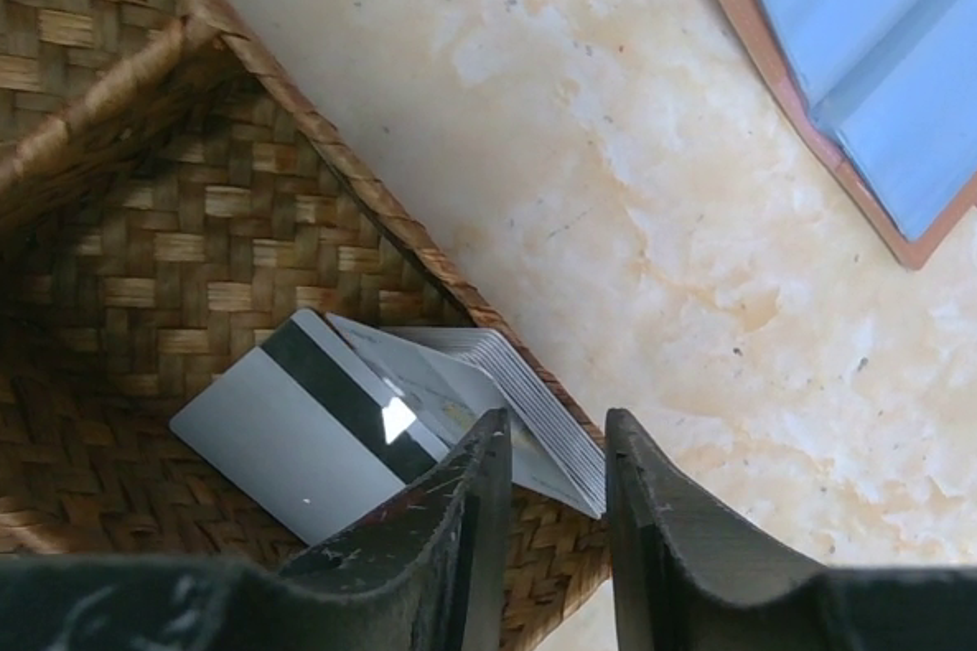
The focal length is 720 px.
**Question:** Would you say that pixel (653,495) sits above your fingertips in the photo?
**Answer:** No.

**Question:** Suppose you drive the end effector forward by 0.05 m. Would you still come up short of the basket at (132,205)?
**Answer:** Yes.

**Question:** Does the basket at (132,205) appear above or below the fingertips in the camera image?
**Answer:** Above.

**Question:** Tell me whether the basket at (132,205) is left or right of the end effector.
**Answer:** Left.

